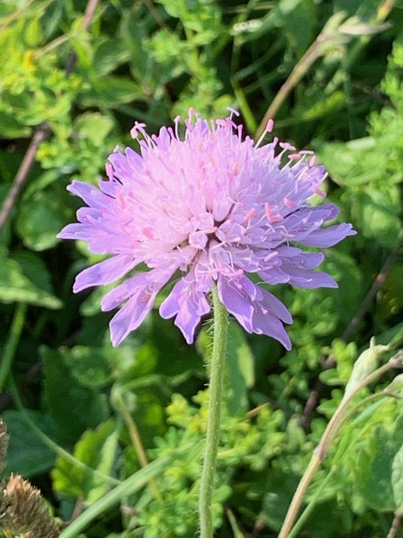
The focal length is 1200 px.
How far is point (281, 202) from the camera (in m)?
0.145
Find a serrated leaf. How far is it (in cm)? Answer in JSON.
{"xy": [93, 458], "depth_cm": 17.5}
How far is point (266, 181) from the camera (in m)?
0.146
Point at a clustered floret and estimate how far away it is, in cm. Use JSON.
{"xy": [205, 226], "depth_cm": 14.0}
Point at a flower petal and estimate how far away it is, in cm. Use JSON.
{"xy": [104, 272], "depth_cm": 14.2}
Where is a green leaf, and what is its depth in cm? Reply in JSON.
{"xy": [70, 397], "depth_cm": 18.9}
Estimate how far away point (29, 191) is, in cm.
19.5
